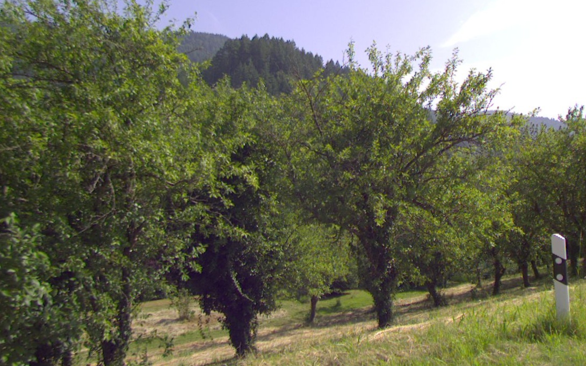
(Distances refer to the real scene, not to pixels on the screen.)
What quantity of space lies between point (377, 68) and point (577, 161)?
10.5m

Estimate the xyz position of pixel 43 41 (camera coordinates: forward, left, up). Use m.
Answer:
(6.74, 3.07, 1.68)

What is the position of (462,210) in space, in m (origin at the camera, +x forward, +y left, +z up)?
(10.25, -3.31, -0.52)

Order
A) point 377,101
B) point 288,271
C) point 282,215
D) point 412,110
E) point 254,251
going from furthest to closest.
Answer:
1. point 288,271
2. point 254,251
3. point 282,215
4. point 377,101
5. point 412,110

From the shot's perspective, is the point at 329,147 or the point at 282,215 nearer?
the point at 329,147

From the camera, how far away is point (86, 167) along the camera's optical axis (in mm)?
7382

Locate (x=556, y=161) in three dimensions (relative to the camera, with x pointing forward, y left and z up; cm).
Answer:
(1777, -900, 71)

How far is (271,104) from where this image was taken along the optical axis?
504 inches

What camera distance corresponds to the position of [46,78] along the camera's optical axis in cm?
798

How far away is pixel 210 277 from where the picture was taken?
14.2 meters

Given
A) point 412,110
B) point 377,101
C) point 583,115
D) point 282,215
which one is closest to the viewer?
point 412,110

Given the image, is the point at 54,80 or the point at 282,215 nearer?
the point at 54,80

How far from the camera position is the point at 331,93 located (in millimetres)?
10686

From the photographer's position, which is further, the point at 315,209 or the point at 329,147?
the point at 315,209

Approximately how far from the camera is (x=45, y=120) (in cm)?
651

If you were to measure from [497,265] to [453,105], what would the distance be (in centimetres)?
2282

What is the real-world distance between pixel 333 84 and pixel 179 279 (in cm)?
644

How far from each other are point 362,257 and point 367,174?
2573 millimetres

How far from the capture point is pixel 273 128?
34.7 ft

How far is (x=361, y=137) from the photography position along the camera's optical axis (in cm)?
1003

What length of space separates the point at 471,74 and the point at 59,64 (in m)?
6.52

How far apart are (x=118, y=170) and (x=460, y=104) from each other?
581cm

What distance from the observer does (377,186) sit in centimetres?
933
